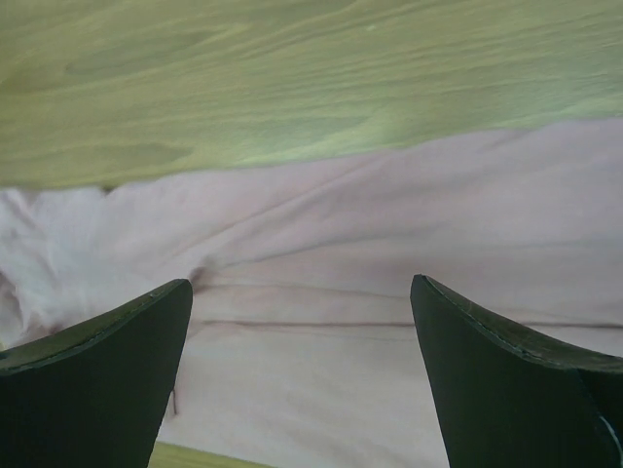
how far away is point (x=36, y=299) from the camera in this shot
Measure in m. About 0.379 m.
Can you see whether point (x=462, y=368) or point (x=605, y=261) is farther from the camera? Point (x=605, y=261).
Estimate the camera's range to point (x=183, y=161). Measure in m. About 0.293 m.
what is the distance from camera to point (x=502, y=232) minus the distance to point (x=446, y=433)
Measure in m. About 0.104 m.
the camera and point (x=391, y=380) more than 0.5 m apart? No.
Let me check the distance from point (x=605, y=261) to point (x=391, y=380). Measure in m. About 0.140 m.
how far apart point (x=502, y=232) and point (x=446, y=433)
Measure in m. About 0.138 m.
Measure point (x=36, y=299) to point (x=462, y=368), straight line. Measure in m. About 0.422 m.
